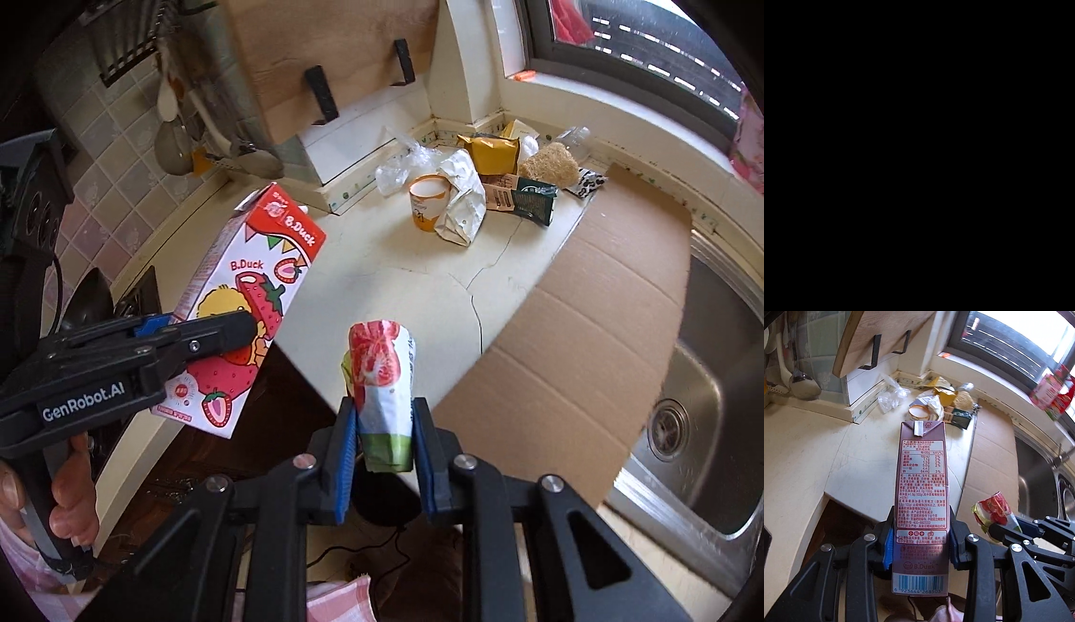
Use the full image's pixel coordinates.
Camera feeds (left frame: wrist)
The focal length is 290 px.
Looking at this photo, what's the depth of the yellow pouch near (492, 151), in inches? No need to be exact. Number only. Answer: 11
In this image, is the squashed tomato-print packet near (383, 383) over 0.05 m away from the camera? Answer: yes
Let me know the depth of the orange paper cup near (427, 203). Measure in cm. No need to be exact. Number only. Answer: 30
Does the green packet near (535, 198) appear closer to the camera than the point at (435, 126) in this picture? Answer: yes
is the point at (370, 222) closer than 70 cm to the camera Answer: yes
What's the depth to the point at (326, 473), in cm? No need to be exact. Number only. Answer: 7
